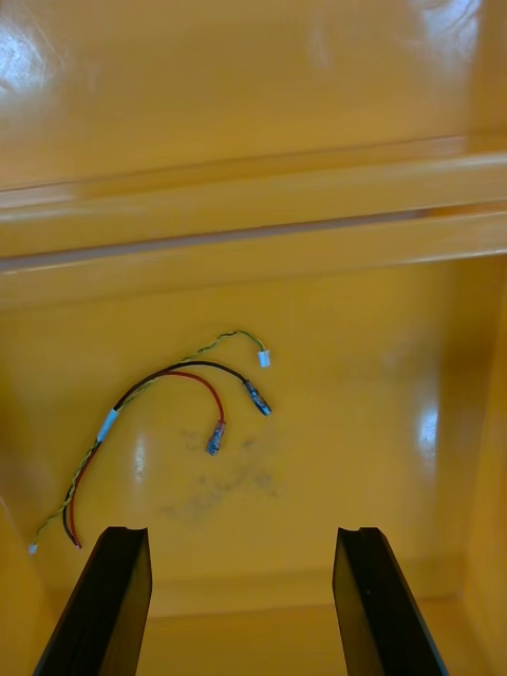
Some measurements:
which is deeper the surface at (104,19) or the surface at (397,203)
Answer in JSON.
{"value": "surface at (104,19)"}
which is deeper the surface at (466,382) or the surface at (53,189)
Answer in JSON.
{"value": "surface at (466,382)"}
which is deeper the surface at (99,397) or the surface at (21,642)
Answer in JSON.
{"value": "surface at (21,642)"}
Can you measure the surface at (53,189) to the surface at (397,203)? I need it in cm. Answer in JSON.
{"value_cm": 14.6}
Depth estimate for the surface at (488,51), please. I need it in cm. Answer in JSON.
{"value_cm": 16.7}
What's the length of the vector from the surface at (21,642) to the surface at (99,397)? I need it in cm. Answer in JSON.
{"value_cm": 18.3}
